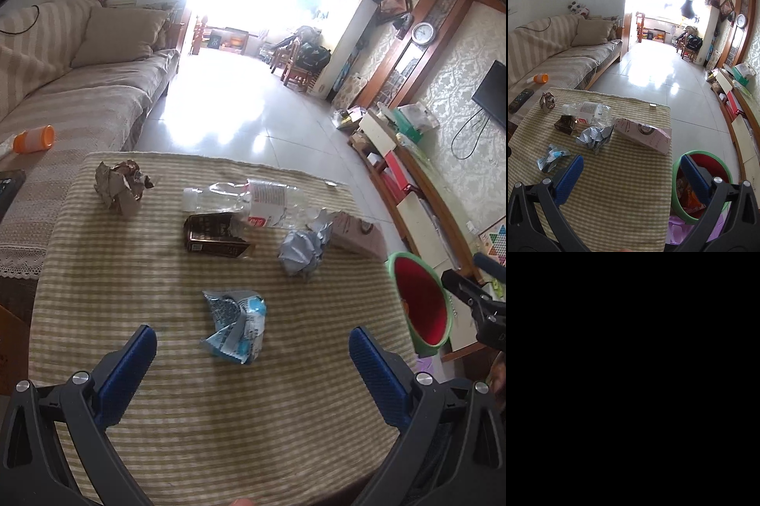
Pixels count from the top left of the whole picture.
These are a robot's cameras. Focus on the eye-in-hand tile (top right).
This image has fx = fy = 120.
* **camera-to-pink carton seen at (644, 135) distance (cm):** 29.5
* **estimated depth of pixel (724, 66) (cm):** 113.7
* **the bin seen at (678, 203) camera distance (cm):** 24.1
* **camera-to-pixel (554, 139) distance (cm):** 29.3
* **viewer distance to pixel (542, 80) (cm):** 53.1
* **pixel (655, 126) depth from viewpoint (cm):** 37.0
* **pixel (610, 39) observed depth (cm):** 128.5
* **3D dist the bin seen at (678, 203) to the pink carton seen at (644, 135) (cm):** 20.0
